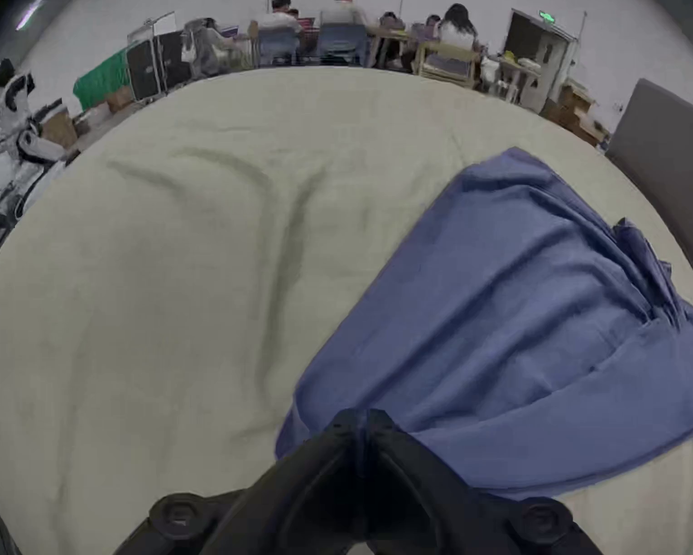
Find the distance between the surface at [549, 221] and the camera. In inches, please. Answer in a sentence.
The surface at [549, 221] has a depth from the camera of 7.2in.
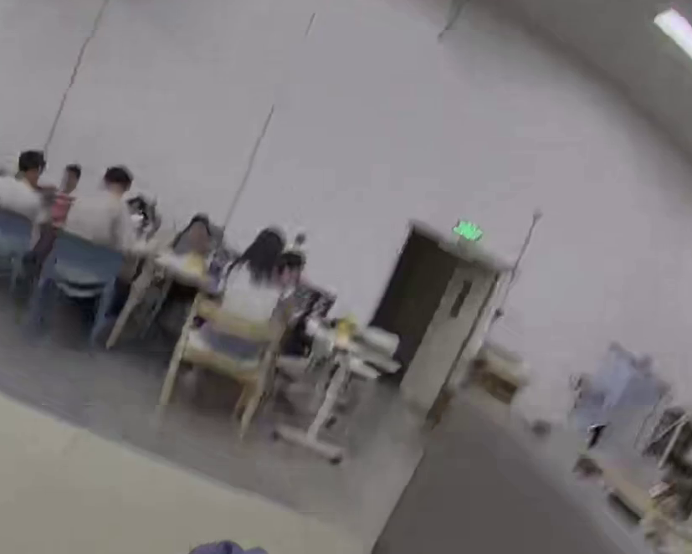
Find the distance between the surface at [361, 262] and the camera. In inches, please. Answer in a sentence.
The surface at [361, 262] has a depth from the camera of 238.4in.
